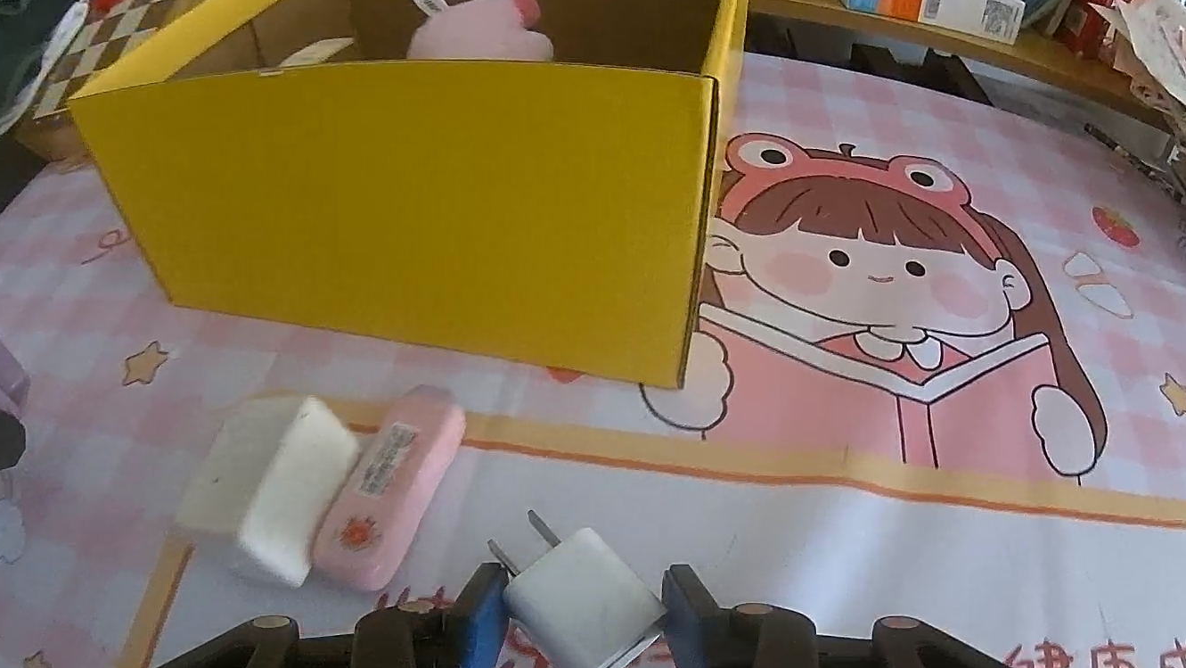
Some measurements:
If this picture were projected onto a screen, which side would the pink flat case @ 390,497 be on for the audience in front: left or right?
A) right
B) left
B) left

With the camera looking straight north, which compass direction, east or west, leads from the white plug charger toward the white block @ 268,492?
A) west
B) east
A) west

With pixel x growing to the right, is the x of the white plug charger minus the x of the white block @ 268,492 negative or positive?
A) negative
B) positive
B) positive

